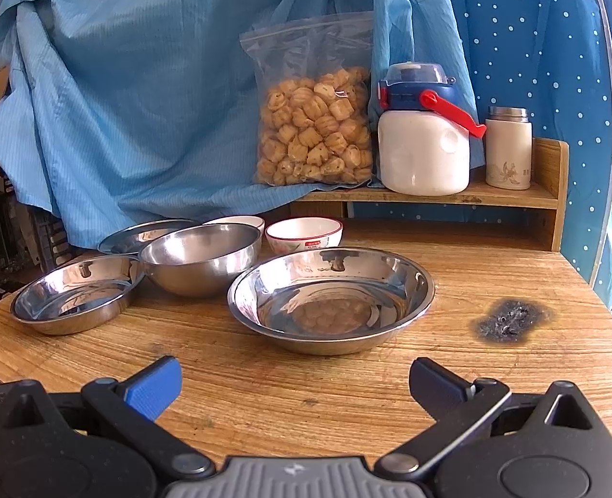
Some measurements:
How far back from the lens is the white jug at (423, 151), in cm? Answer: 36.6 centimeters
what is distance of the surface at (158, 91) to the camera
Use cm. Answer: 48.1 centimeters
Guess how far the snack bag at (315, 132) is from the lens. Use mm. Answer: 432 millimeters
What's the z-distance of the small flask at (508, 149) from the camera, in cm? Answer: 38.8 centimeters
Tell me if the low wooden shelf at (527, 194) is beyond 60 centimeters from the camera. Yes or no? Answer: no
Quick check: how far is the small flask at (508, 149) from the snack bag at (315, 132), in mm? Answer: 249 millimeters
